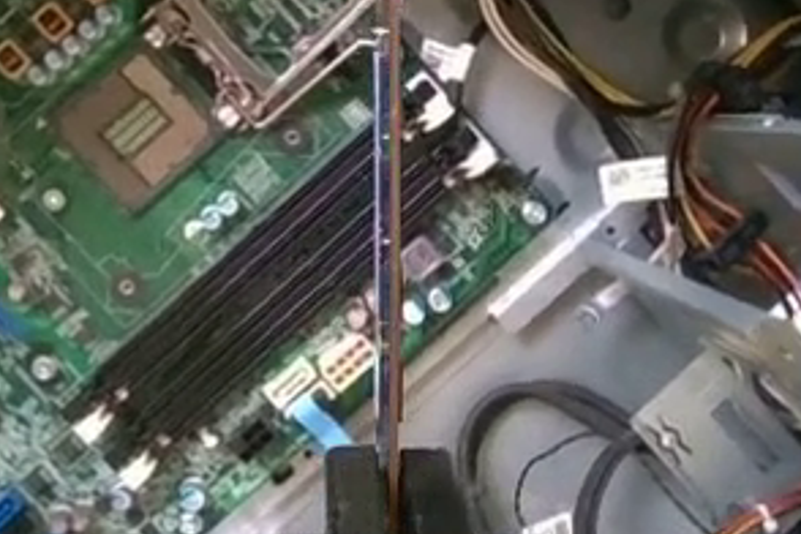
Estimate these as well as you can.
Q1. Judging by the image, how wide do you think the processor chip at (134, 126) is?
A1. About 0.039 metres across.

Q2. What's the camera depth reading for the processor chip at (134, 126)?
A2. The processor chip at (134, 126) sits about 0.358 metres away.

